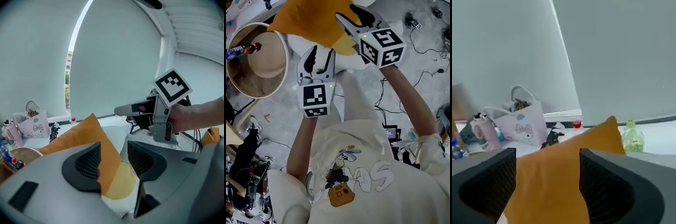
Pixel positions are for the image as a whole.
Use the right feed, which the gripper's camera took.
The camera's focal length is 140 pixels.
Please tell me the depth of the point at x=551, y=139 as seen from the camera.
0.786 meters.
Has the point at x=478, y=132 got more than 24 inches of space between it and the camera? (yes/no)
Yes.
